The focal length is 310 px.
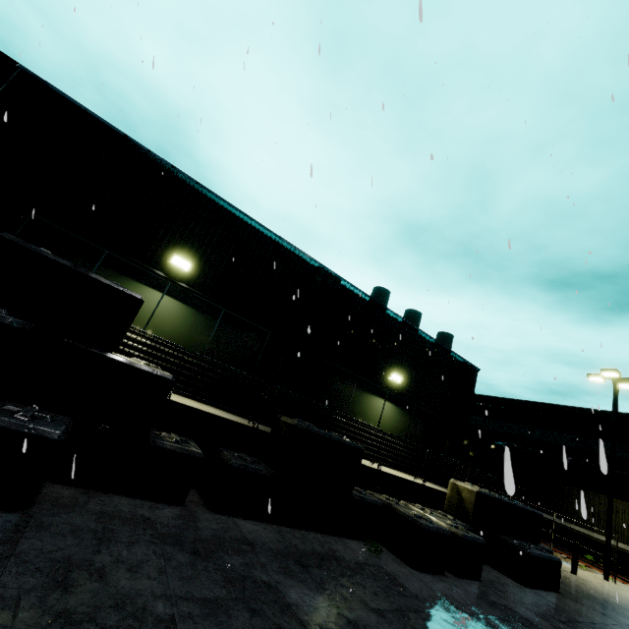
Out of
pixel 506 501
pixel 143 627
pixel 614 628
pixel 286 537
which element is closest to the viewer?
pixel 143 627

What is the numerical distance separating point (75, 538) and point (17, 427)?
1.36 meters

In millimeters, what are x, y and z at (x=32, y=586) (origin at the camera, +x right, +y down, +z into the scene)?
(-2275, 2196, 2541)

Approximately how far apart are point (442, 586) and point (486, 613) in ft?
2.46

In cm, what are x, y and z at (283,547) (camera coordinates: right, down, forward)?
(-49, 372, 501)

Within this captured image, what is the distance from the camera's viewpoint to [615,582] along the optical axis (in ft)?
47.6

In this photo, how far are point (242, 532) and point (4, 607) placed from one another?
3.24m

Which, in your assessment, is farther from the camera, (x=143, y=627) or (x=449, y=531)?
(x=449, y=531)

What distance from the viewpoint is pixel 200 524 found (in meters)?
4.74

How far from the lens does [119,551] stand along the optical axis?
3381 mm

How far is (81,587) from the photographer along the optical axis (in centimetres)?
271

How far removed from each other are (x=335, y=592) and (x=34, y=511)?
382cm

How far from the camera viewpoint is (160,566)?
340 centimetres

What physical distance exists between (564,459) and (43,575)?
514 cm

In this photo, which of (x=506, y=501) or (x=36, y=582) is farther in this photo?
(x=506, y=501)

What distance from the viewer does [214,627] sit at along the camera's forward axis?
2.83 meters

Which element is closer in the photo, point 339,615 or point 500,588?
point 339,615

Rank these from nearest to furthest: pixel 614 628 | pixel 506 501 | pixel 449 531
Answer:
1. pixel 449 531
2. pixel 614 628
3. pixel 506 501

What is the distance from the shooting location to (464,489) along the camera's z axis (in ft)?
30.8

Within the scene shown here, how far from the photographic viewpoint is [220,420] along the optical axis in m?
6.51

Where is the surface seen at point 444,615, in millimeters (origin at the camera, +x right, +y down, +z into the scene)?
(1983, 4587, 4789)

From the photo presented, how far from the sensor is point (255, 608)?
3.29 m

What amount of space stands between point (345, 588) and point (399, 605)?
0.86 m
